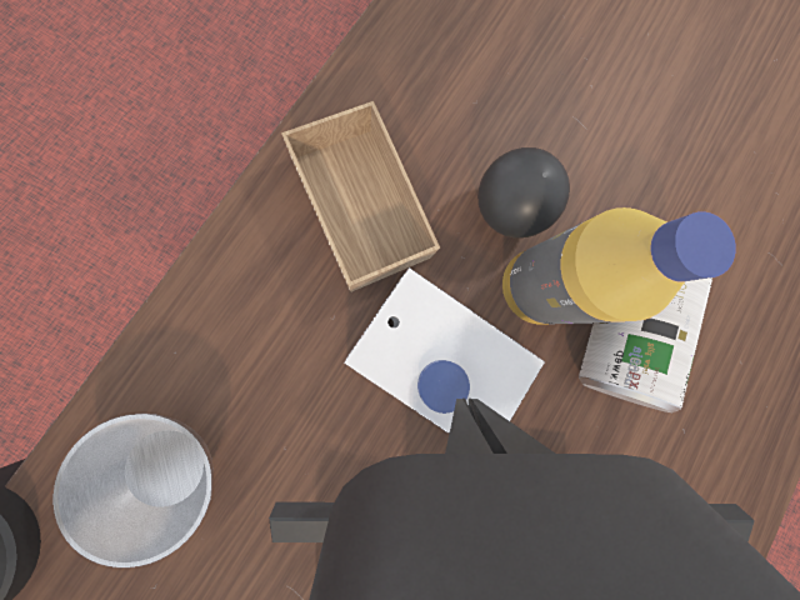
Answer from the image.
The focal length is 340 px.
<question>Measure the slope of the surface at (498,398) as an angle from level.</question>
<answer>0°</answer>
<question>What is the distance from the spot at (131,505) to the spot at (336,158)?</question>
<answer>0.298 m</answer>
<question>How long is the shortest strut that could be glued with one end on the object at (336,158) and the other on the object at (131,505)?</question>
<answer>0.139 m</answer>
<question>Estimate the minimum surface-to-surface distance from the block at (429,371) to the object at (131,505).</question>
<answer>0.105 m</answer>
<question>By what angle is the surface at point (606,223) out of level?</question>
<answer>55°</answer>
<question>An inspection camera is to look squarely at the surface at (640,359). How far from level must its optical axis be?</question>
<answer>56°</answer>
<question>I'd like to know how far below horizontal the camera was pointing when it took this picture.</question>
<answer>82°</answer>
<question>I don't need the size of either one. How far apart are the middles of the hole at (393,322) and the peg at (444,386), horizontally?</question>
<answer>0.055 m</answer>
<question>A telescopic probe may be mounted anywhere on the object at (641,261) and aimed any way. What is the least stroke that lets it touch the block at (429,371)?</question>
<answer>0.029 m</answer>
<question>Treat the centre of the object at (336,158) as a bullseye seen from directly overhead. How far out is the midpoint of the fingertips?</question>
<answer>0.140 m</answer>
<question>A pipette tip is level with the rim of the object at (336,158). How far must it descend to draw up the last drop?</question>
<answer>0.034 m</answer>
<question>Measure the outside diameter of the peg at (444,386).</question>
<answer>0.035 m</answer>
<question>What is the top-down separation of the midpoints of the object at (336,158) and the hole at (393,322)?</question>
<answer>0.098 m</answer>
